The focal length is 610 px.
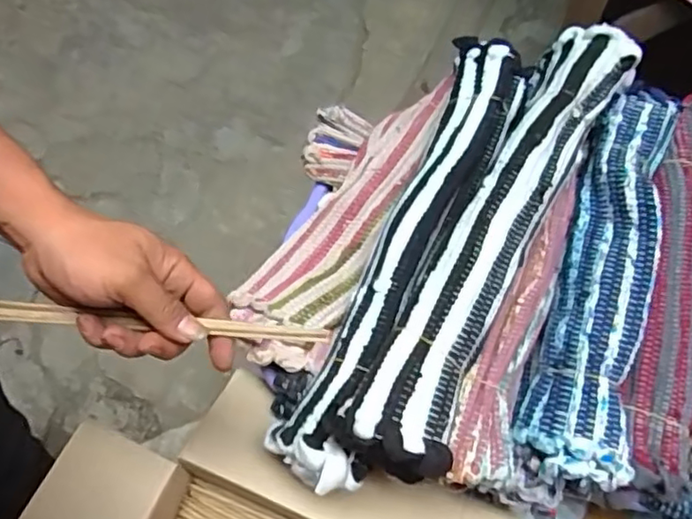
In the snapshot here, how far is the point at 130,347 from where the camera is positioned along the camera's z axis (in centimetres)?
36.5

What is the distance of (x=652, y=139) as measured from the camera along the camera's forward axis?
55.5 cm

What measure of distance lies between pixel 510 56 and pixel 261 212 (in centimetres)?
83.8

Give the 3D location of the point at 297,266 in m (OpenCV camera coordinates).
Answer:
(-0.048, 0.006, 0.591)

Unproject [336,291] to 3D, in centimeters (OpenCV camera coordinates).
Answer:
(-0.9, 3.0, 57.1)

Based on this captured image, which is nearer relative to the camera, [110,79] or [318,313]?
[318,313]

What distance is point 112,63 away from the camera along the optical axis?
1526 mm

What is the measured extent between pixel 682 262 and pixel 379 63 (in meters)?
1.155

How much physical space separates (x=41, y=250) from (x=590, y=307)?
402 mm

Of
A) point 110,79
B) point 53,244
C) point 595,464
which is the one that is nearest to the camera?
point 53,244

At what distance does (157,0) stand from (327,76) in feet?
1.629

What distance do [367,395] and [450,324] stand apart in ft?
0.256

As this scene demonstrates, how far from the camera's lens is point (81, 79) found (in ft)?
4.921

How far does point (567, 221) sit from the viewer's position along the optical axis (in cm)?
56.2

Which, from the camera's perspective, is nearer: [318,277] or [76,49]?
[318,277]

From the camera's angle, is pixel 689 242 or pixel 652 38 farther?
pixel 652 38

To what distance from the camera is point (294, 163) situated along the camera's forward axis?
4.464ft

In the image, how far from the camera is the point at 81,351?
113.8cm

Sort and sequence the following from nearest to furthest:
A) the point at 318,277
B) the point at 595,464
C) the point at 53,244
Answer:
the point at 53,244 → the point at 595,464 → the point at 318,277

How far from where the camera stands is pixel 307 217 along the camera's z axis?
646 millimetres

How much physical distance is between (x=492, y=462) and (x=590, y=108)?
0.310 meters

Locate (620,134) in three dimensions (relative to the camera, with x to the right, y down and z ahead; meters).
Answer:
(0.255, -0.116, 0.560)

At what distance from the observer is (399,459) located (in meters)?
0.408
